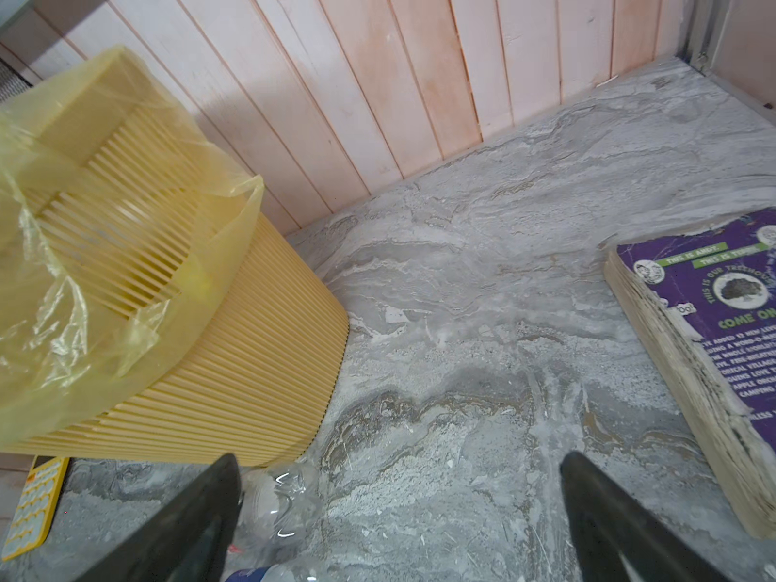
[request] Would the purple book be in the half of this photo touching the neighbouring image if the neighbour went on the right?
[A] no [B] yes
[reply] [B]
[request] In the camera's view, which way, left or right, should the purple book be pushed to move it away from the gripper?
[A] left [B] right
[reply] [B]
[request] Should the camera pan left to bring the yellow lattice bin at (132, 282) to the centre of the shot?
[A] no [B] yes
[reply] [B]
